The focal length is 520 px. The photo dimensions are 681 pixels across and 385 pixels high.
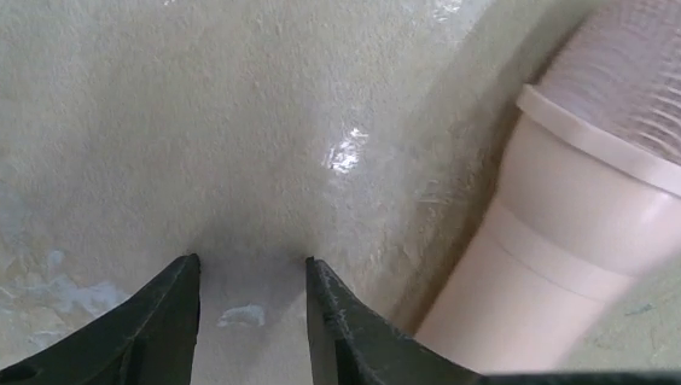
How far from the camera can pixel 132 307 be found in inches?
3.92

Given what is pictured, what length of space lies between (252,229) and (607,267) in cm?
8.7

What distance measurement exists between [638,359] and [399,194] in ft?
0.377

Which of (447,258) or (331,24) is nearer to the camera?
(331,24)

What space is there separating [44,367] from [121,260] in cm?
7.4

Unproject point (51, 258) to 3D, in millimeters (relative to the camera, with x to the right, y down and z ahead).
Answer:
(-82, 19, 138)

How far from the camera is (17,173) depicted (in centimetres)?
12.6

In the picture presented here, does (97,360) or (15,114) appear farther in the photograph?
(15,114)

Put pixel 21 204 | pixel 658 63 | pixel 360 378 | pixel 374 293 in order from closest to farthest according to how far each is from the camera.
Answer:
pixel 360 378, pixel 658 63, pixel 21 204, pixel 374 293

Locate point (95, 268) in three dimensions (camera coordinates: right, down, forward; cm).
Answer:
(-7.0, 2.2, 14.2)

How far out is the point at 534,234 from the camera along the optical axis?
12.5 centimetres

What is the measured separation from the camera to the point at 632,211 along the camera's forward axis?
11.0 centimetres

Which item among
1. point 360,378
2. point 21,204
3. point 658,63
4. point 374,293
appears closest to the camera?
point 360,378

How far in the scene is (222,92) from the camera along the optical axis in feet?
0.419

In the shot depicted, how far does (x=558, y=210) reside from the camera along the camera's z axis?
0.119m

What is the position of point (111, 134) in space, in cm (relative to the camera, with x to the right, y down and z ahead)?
(-5.9, -1.5, 12.7)

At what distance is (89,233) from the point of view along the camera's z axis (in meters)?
0.137

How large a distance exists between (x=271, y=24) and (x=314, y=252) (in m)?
0.066

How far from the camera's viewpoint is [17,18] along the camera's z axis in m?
0.111

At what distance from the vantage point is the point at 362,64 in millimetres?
131

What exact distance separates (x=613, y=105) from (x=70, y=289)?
0.145 meters

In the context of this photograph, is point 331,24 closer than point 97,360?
No

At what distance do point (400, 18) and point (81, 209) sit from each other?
0.318 ft
